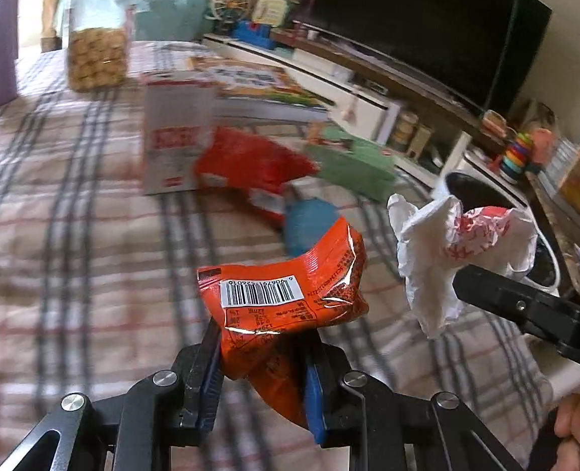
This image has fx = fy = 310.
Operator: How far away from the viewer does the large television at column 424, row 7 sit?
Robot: 107.9 cm
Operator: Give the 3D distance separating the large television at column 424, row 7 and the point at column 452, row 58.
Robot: 27.8 cm
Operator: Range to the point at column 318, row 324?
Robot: 9.4 cm
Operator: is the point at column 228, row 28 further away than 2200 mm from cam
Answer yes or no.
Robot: no
